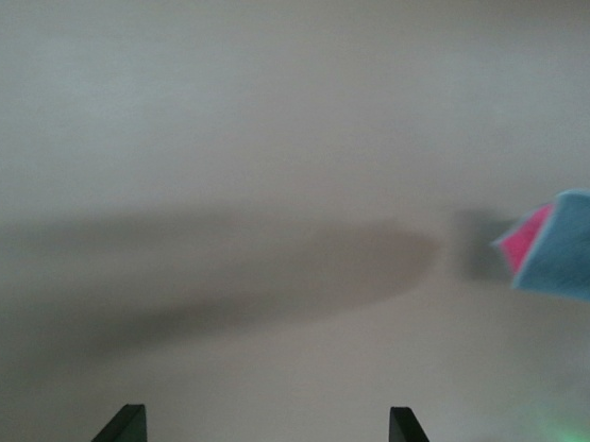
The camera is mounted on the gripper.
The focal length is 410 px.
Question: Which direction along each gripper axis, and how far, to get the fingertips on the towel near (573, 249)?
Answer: right: 300 mm, up: 50 mm and forward: 268 mm

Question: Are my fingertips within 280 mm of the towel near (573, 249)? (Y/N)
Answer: N

